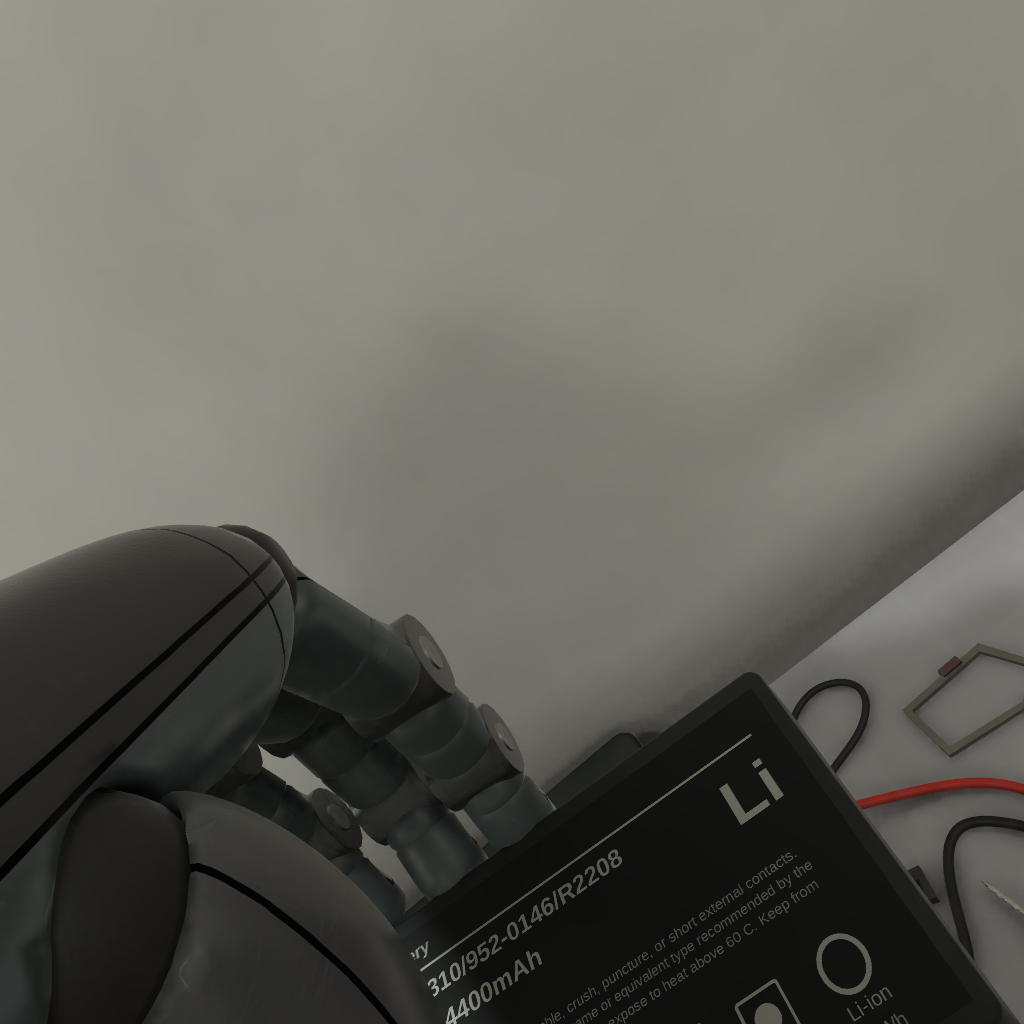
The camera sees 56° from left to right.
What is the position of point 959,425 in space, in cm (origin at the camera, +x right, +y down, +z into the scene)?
(16.8, -3.2, 36.4)

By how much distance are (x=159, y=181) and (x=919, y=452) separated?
277 mm

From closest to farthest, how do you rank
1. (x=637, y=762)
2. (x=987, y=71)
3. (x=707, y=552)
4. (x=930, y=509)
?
(x=637, y=762) < (x=987, y=71) < (x=707, y=552) < (x=930, y=509)

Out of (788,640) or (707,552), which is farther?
(788,640)

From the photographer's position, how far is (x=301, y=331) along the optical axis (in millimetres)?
266

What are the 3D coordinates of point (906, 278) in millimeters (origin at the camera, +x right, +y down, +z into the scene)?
(131, -77, 321)

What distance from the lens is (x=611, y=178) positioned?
0.892ft

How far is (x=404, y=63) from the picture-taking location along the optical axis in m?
0.240

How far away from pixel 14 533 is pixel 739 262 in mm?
226

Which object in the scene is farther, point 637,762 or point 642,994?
point 637,762

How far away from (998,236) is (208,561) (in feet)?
0.989

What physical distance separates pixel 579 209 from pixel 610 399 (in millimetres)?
62

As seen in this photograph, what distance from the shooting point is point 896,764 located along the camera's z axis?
322mm

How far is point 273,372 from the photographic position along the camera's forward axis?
270 mm

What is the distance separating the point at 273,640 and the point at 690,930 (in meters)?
0.100

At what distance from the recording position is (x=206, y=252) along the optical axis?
0.248 m

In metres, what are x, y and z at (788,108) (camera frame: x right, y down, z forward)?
(0.079, -0.115, 0.278)

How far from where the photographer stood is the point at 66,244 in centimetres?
23.7

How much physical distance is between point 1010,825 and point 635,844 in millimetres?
159

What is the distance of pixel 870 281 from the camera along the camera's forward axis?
31.8 cm

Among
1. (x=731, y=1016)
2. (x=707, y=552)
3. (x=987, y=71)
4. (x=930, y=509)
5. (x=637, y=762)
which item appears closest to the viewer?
(x=731, y=1016)

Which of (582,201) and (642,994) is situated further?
(582,201)

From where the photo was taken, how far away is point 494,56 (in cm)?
24.6
